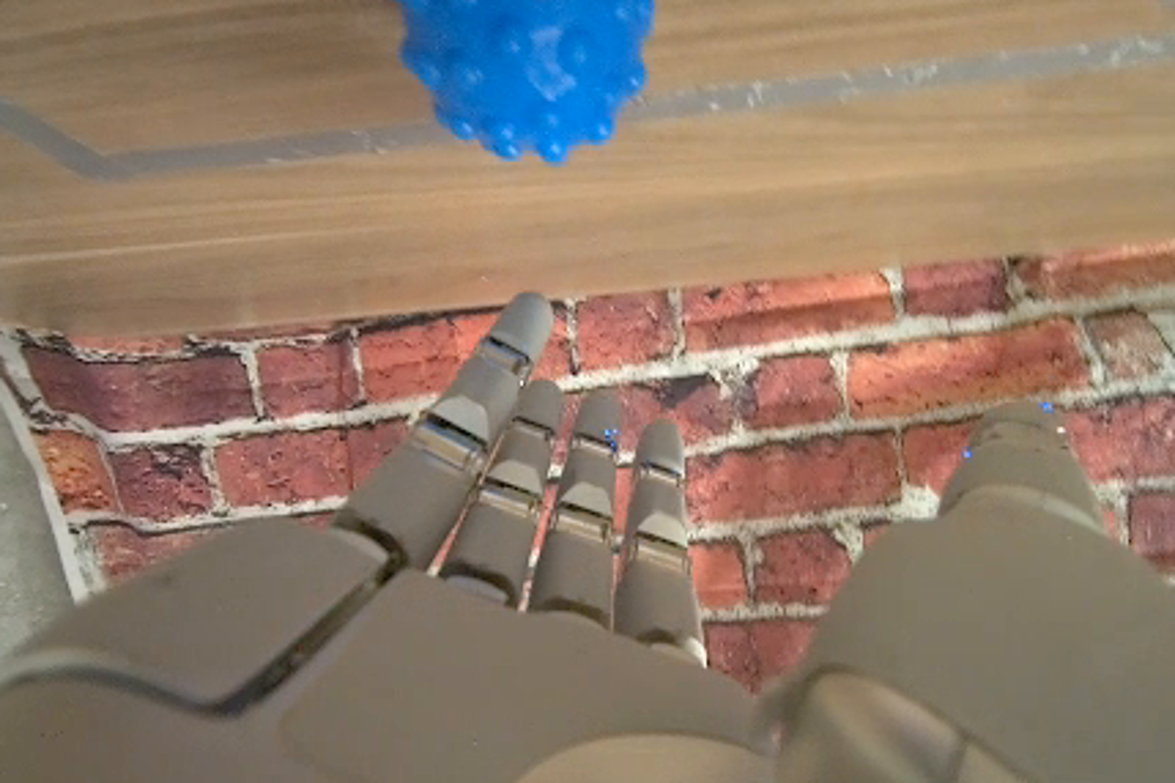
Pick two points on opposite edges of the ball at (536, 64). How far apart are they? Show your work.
Actual size ≈ 5.5 cm
Opposite edges: (403, 64), (645, 64)
Apparent size = 645 - 403 = 242 px
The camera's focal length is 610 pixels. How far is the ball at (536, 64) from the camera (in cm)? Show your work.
Distance = focal length · actual size / apparent size = 610 · 5.5 / 242 = 13.9 cm
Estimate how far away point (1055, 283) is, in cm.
50.0
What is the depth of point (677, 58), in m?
0.220
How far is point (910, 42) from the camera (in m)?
0.222
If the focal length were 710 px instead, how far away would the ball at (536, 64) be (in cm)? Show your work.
Distance = focal length · actual size / apparent size = 710 · 5.5 / 242 = 16.1 cm
